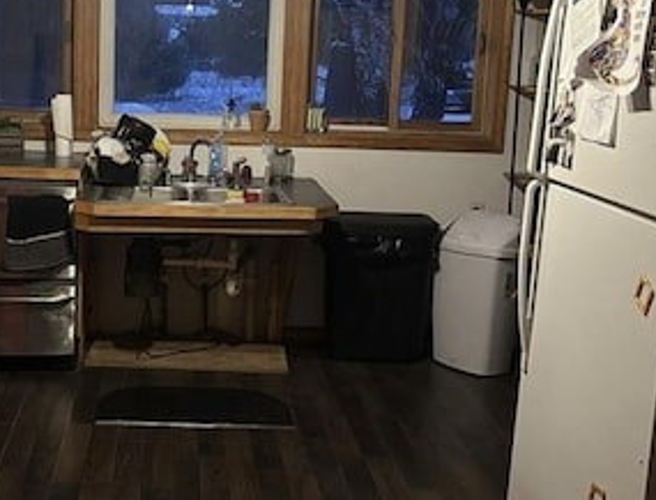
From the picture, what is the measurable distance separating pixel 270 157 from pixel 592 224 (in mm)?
2357

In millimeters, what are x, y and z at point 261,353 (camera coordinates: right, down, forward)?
(-318, 481, 4726)

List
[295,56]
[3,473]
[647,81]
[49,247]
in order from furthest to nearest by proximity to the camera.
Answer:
[295,56] > [49,247] > [3,473] > [647,81]

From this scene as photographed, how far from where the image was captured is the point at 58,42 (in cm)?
463

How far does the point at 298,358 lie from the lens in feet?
15.6

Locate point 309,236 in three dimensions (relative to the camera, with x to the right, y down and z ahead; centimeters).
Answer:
(-9, -7, 462)

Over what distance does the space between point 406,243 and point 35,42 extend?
1979mm

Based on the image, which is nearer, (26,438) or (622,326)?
(622,326)

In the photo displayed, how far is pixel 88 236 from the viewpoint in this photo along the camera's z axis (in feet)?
15.1

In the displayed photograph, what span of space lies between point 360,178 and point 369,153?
0.13 m

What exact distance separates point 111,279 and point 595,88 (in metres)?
2.85

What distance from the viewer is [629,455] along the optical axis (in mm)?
2311

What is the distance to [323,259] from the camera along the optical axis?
4913 mm

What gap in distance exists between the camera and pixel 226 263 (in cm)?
463

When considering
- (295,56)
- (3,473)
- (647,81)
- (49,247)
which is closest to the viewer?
(647,81)

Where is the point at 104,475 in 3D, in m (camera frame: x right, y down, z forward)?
(-0.74, 0.75, 3.30)

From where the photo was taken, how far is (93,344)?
466 cm

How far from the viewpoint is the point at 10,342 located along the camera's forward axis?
4206 mm

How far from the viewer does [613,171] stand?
242 centimetres

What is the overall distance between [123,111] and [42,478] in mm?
2087

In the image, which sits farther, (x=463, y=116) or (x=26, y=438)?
(x=463, y=116)

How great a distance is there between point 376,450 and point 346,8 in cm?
217

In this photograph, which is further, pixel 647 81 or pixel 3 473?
pixel 3 473
